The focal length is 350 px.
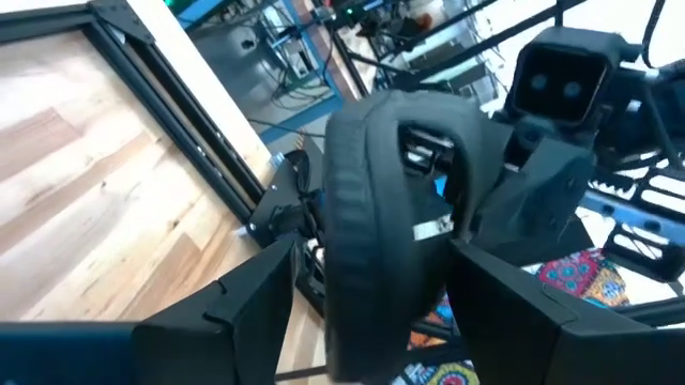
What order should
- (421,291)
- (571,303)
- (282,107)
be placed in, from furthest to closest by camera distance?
(282,107) → (421,291) → (571,303)

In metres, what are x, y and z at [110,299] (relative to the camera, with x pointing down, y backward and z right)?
(0.098, -0.320, -0.218)

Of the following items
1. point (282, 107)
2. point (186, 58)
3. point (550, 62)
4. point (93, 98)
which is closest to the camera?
point (550, 62)

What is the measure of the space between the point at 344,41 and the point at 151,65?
117.9 cm

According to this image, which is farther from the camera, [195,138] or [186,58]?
[186,58]

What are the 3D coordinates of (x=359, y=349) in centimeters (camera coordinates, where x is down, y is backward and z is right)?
(4.1, -9.2, 0.4)

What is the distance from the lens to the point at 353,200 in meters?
0.087

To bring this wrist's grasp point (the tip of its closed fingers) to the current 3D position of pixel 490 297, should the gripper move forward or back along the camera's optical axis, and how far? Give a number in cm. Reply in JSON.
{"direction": "back", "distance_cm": 3.1}

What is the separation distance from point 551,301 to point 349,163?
0.054 meters

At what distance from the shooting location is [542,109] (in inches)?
8.27

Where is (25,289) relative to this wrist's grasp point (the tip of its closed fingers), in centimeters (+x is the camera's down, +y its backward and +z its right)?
(5.5, -15.9, -26.0)

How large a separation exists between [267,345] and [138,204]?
1.224ft

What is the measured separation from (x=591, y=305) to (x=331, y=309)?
0.187ft

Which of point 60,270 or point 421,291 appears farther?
point 60,270

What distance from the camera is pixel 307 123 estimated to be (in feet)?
5.187

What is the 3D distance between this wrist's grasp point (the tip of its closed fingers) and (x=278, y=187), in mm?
509

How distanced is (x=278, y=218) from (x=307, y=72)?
8.738ft

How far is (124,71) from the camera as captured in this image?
0.424 m

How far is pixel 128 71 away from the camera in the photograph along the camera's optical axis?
1.393 feet

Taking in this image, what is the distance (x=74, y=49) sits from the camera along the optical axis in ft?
1.254

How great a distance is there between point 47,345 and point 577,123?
0.243 m

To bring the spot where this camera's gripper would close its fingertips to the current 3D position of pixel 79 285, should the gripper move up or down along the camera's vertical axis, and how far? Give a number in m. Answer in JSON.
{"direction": "down", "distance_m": 0.060}

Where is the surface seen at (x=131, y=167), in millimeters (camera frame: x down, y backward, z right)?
(-32, -391, -243)

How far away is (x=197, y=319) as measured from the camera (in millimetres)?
57

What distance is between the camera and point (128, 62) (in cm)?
42.4

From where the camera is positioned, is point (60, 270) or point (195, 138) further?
point (195, 138)

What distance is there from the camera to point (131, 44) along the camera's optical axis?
1.470 feet
